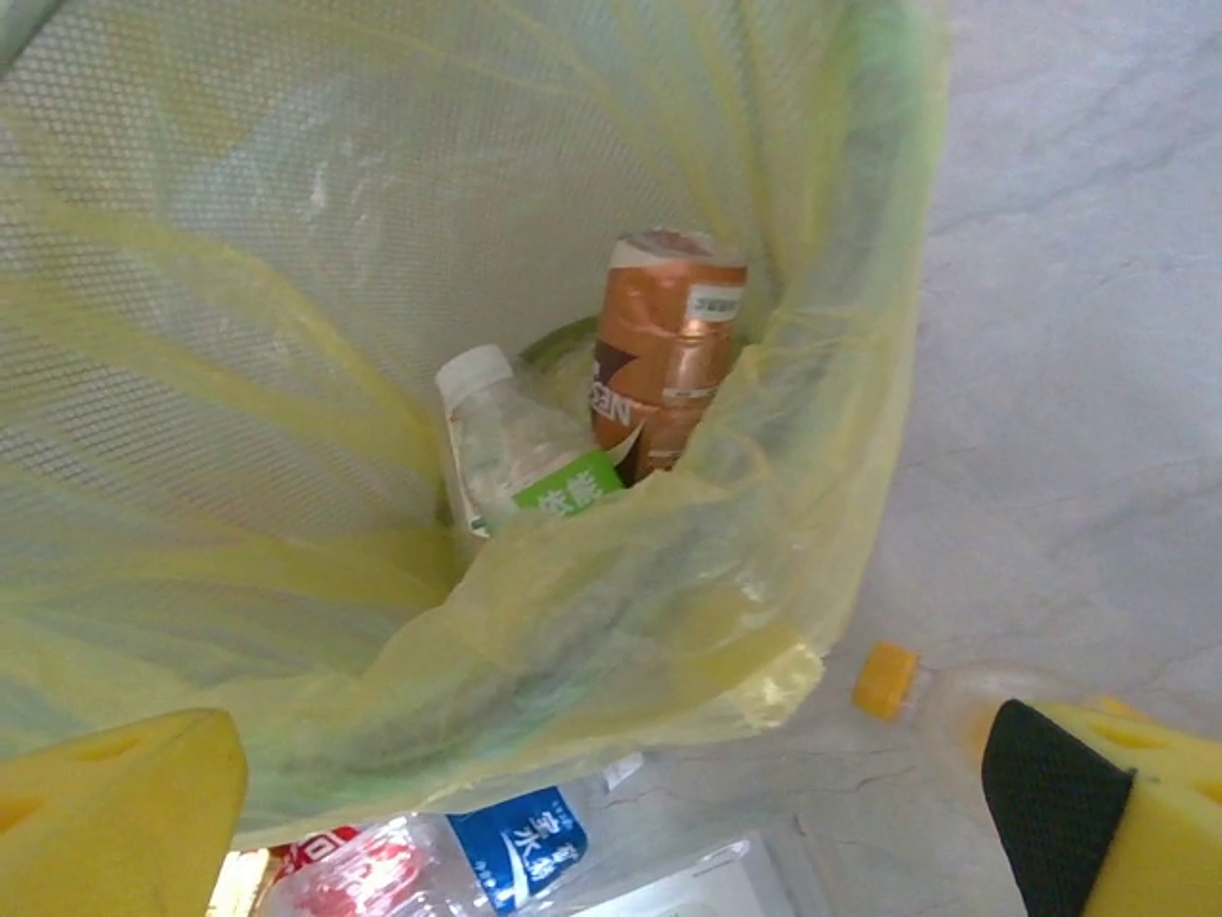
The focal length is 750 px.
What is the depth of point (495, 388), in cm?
32.1
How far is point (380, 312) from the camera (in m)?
0.351
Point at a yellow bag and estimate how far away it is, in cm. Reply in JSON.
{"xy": [277, 205], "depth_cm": 29.0}
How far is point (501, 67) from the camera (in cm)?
27.4
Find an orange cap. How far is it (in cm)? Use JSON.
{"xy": [888, 669], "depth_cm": 30.0}
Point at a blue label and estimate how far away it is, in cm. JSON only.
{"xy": [520, 841], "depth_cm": 30.7}
